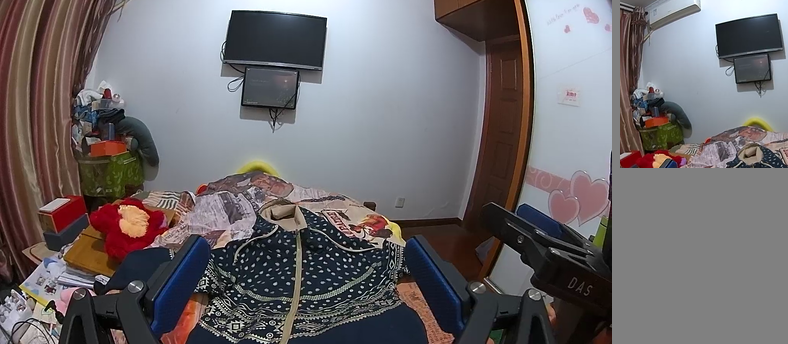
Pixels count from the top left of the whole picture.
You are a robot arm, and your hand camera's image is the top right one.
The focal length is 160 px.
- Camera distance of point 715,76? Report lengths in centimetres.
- Along the camera's viewing axis, point 715,76 is 191.4 cm out.
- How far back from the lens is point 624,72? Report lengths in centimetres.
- Along the camera's viewing axis, point 624,72 is 207.9 cm out.
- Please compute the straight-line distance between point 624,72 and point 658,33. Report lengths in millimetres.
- The real-world distance between point 624,72 and point 658,33 is approximately 780 mm.
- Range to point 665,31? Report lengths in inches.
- Point 665,31 appears at a camera distance of 90.2 in.
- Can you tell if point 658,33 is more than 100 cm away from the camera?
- Yes
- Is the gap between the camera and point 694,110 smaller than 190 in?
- Yes
